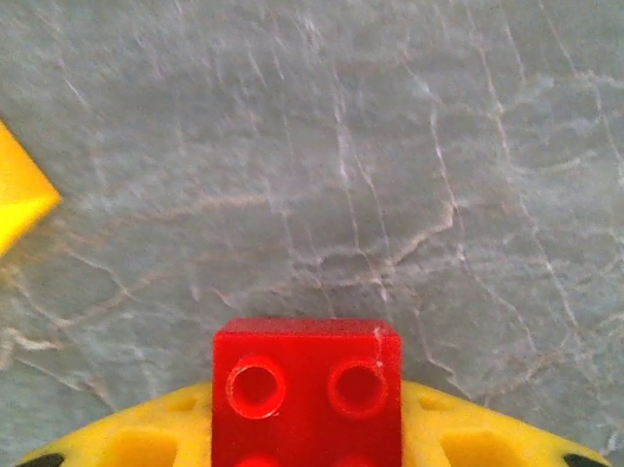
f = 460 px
> Please tell me the depth of the red lego at x=306, y=395 as seen from the camera. In mm, please.
About 77 mm from the camera.
> The spot at pixel x=565, y=15 closer than 80 mm to the lens? Reply YES or NO.
NO
> From where this photo was taken, how far away is the spot at pixel x=356, y=209 in mm?
I'd estimate 103 mm.
> The spot at pixel x=257, y=329 further away than the spot at pixel x=347, y=6? Reply YES or NO.
NO
> What's the straight distance from the spot at pixel x=347, y=6 over to the red lego at x=306, y=395 in mm?
About 85 mm, straight-line.
> Which would the camera see as farther away: the spot at pixel x=496, y=441 or the spot at pixel x=612, y=402?
Looks like the spot at pixel x=612, y=402.
> How much distance separates the camera from the spot at pixel x=313, y=389 in mm?
Estimated at 77 mm.
> The spot at pixel x=612, y=402 and the spot at pixel x=257, y=329: distance in mm?
Around 77 mm, point to point.
